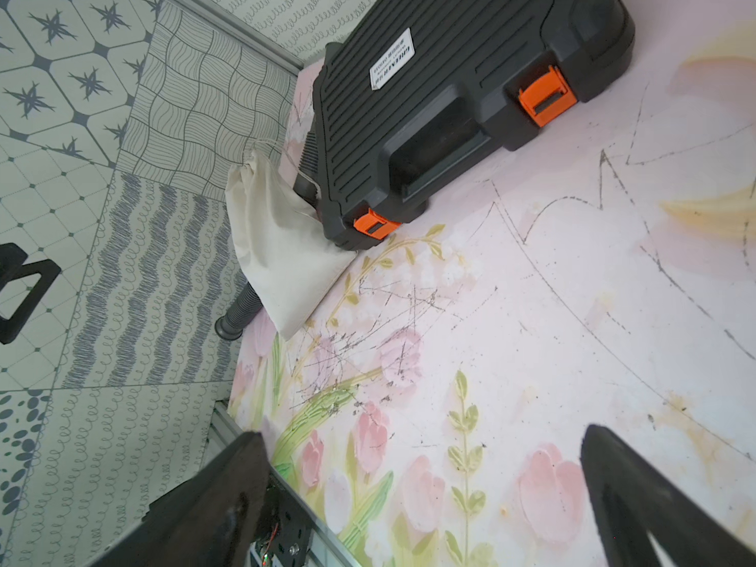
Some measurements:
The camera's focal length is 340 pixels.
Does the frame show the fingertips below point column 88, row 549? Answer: No.
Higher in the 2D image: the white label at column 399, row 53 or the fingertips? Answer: The white label at column 399, row 53 is higher in the 2D image.
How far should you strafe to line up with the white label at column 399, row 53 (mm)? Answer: Estimate: 28 mm to the left.
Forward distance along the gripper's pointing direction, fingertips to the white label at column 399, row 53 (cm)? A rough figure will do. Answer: The white label at column 399, row 53 is 39 cm ahead.
